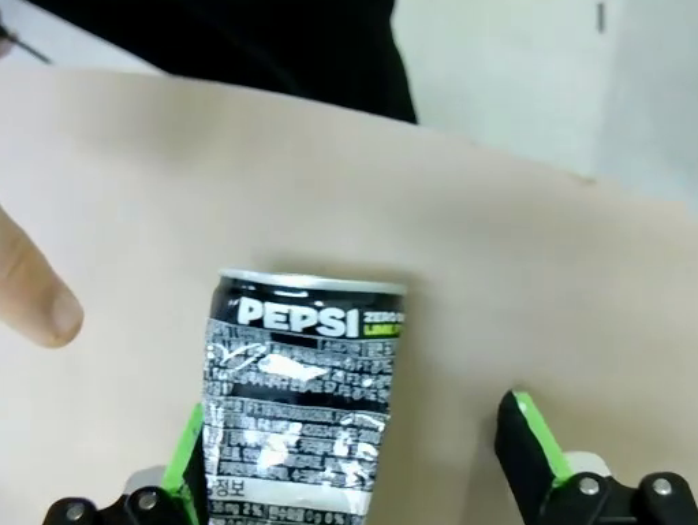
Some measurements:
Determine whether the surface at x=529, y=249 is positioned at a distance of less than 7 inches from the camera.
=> Yes
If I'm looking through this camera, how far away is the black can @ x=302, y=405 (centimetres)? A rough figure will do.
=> 11 centimetres from the camera.
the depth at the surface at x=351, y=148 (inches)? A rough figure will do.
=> I'd say 6 inches.
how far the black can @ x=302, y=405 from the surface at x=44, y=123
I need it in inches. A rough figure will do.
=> approx 7 inches
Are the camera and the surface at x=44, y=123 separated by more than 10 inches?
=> No
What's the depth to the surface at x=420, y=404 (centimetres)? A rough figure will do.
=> Looks like 15 centimetres.
